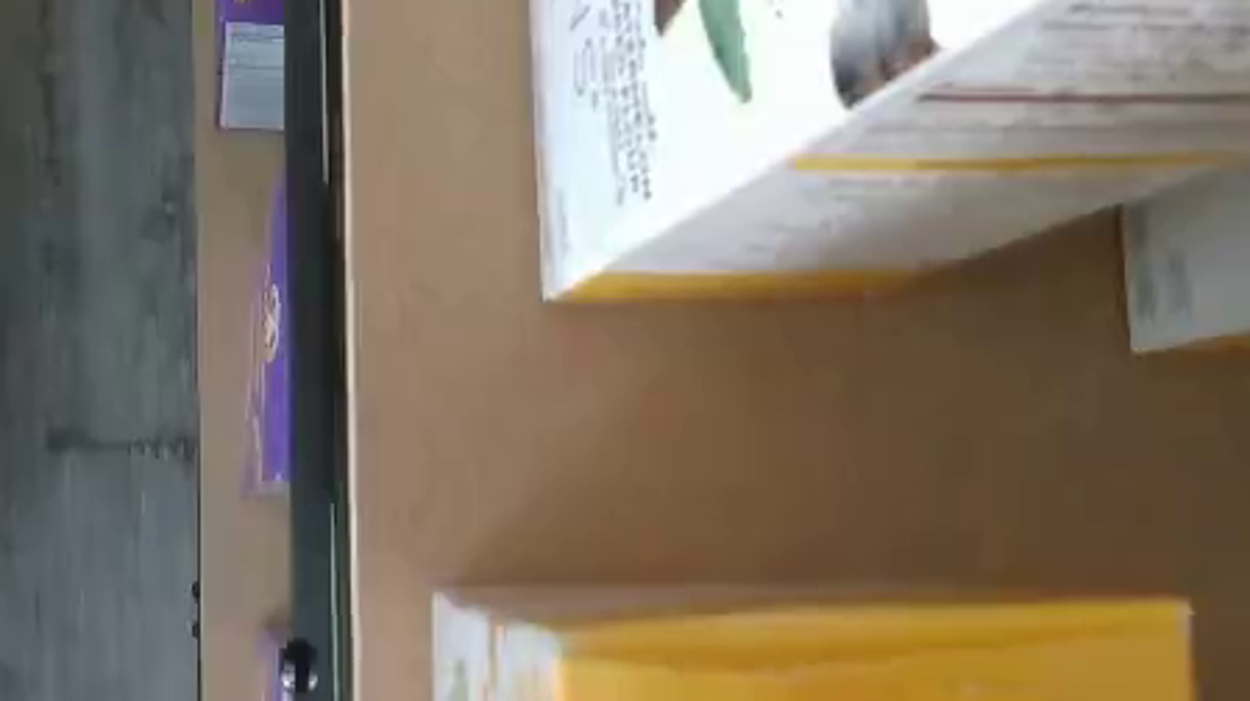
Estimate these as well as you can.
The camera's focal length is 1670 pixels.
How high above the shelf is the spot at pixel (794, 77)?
104 millimetres
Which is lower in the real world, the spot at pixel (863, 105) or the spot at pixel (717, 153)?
The spot at pixel (717, 153)
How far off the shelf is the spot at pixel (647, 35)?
63 millimetres
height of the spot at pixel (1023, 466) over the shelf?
0 millimetres
